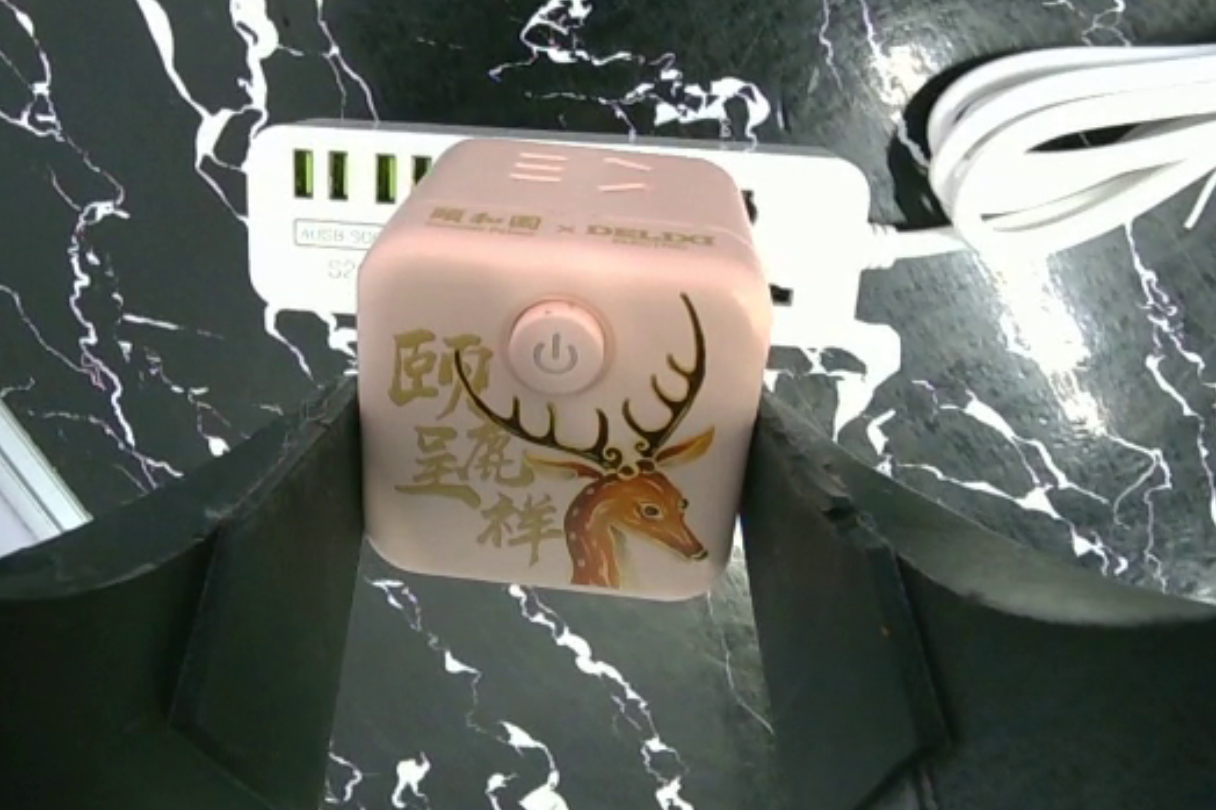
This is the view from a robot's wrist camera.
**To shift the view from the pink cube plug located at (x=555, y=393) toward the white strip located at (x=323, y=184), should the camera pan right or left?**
left

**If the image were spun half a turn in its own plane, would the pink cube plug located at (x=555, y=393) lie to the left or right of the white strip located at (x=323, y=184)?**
left

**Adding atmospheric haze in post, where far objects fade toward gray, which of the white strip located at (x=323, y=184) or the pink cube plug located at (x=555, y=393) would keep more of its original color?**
the pink cube plug

